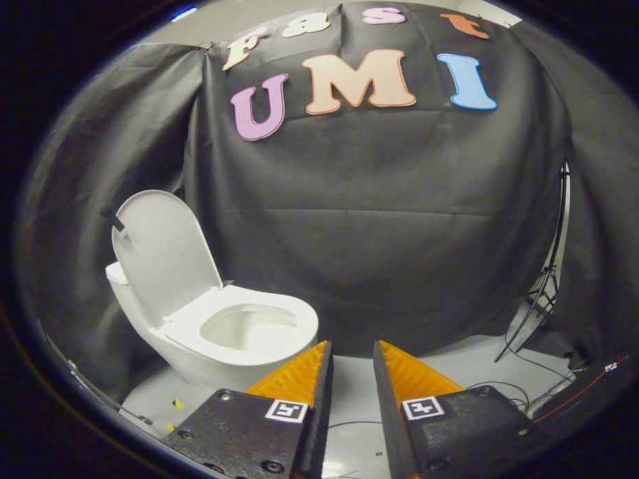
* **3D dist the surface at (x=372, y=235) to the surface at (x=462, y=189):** 38.0 centimeters
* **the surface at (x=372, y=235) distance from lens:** 79.6 centimeters
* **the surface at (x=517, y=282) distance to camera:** 70.2 centimeters
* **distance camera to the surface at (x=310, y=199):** 83.0 centimeters
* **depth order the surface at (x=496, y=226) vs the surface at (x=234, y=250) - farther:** The surface at (x=234, y=250)
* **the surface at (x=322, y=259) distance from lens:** 89.4 centimeters
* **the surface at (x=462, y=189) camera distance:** 63.7 centimeters
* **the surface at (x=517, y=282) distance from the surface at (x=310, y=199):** 102.3 centimeters
